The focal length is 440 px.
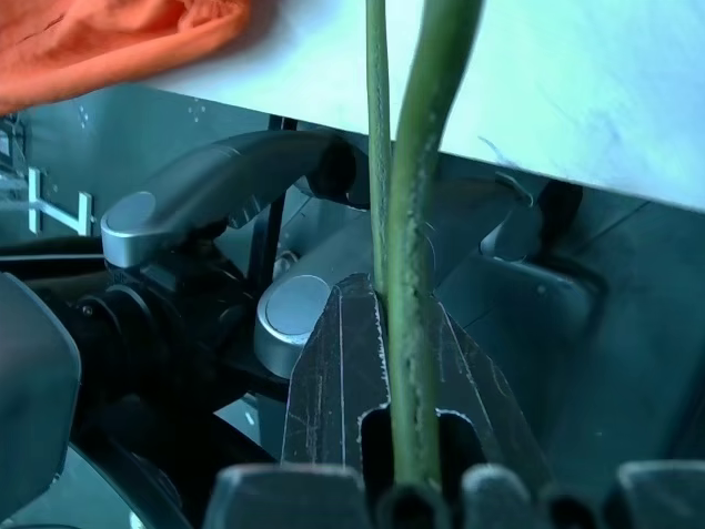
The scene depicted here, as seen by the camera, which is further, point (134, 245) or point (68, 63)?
point (134, 245)

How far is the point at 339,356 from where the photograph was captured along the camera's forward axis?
0.066 meters

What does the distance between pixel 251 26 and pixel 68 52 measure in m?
0.121

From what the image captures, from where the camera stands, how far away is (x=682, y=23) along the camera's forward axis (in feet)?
0.387

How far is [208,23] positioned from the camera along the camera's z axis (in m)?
0.179

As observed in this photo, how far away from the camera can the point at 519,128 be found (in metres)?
0.144

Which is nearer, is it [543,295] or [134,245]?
[134,245]

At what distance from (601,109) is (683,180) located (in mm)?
30

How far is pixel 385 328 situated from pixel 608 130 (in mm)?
107

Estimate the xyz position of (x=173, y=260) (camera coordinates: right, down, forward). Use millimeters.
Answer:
(-157, -4, 383)

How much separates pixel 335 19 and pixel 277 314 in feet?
0.698

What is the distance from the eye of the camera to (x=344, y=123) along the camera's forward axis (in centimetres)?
17.8

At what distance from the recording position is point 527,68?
0.139m

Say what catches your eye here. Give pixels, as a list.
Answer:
- olive wire (414,276)

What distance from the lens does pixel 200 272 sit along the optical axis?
37.5 centimetres

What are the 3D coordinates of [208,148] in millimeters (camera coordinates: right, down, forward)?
(-164, -133, 495)

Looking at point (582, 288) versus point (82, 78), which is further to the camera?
point (582, 288)

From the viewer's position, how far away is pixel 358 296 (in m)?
0.076
